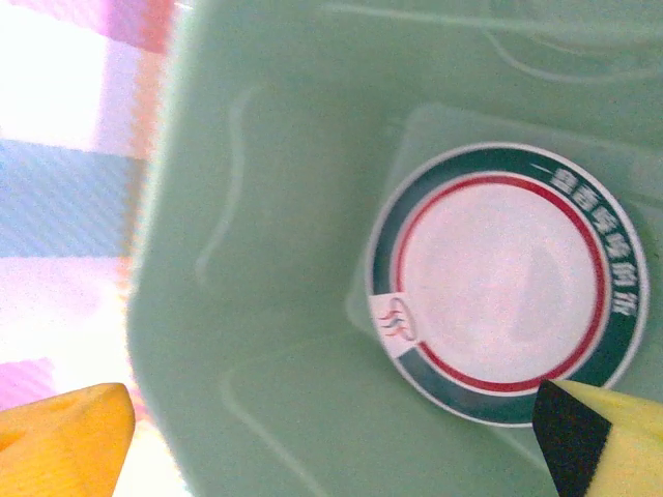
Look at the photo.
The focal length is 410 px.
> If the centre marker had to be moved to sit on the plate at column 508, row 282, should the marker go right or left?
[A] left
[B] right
B
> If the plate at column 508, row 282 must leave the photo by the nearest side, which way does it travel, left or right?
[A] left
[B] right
B
